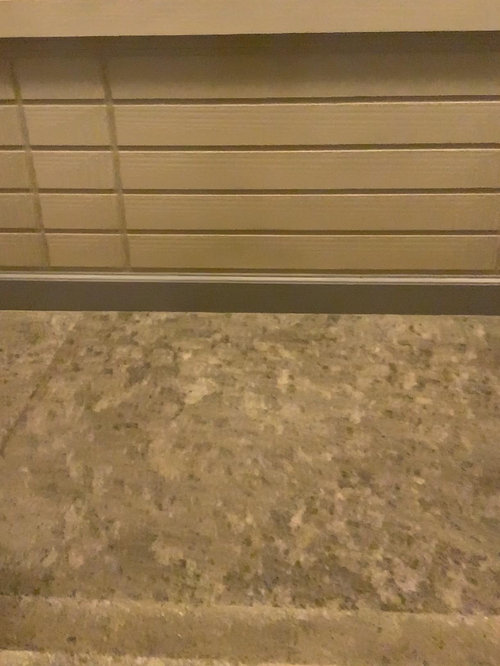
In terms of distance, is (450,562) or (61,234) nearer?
(450,562)

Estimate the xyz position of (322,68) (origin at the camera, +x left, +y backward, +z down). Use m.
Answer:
(-0.46, -4.12, -1.69)

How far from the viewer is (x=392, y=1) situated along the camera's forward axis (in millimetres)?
3880

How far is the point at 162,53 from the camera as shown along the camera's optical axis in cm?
409

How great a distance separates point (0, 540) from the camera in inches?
119

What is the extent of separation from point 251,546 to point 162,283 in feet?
7.99

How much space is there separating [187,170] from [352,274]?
1425 millimetres

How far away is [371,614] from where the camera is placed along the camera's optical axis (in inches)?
101

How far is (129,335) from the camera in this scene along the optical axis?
467cm

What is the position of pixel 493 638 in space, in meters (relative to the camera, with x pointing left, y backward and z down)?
(-0.88, -2.43, 1.11)

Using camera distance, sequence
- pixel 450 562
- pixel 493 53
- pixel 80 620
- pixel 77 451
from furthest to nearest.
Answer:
pixel 493 53
pixel 77 451
pixel 450 562
pixel 80 620

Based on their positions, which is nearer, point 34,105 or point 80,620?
point 80,620

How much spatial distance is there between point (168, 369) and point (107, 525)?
4.51 feet

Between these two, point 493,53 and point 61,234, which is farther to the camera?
point 61,234

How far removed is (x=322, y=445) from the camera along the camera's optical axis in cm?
361

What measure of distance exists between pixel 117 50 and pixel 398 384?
9.11 ft

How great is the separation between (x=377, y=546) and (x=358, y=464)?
0.56 meters

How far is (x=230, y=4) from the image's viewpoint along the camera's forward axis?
3919 millimetres

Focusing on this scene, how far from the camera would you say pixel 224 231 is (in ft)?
15.4

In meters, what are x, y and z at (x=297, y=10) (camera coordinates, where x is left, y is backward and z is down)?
(-0.29, -3.88, -1.95)

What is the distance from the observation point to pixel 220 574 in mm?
2798

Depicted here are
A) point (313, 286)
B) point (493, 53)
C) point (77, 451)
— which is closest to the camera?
point (77, 451)

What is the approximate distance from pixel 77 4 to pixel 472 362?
3372 millimetres
